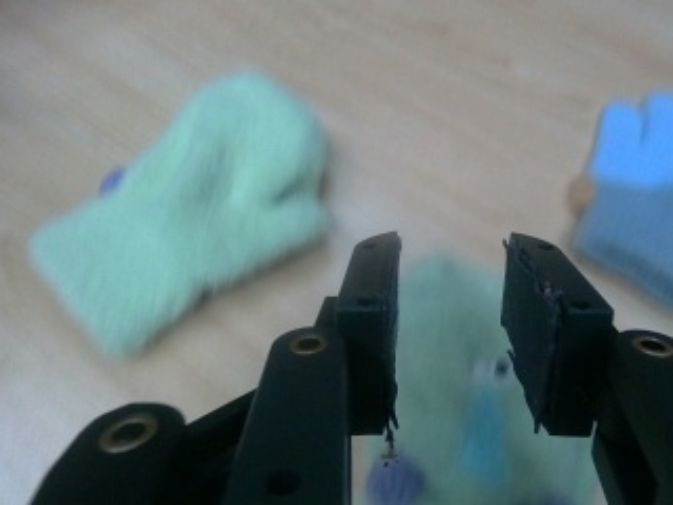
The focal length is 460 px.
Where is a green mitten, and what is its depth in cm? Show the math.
Position in the image: (211, 207)
Edge pixels: (68, 307), (314, 123)
Apparent size = sqrt((314 - 68)^2 + (307 - 123)^2) = 307 px
Actual size ≈ 10.5 cm
Distance = focal length * actual size / apparent size = 460 * 10.5 / 307 = 15.7 cm
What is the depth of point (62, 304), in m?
0.162
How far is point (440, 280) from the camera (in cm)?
18.0
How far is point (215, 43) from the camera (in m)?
0.236
